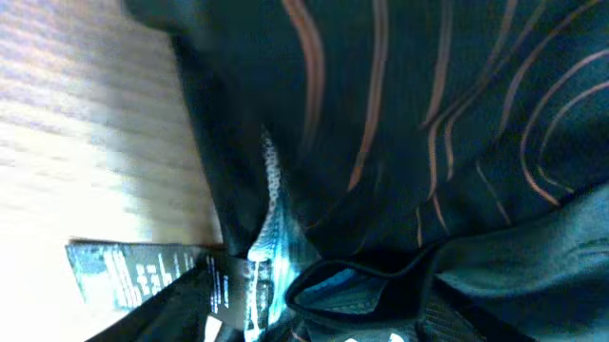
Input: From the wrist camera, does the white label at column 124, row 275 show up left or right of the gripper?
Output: Left, I think.
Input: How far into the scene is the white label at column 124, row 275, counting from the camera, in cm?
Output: 9.7 centimeters, roughly.
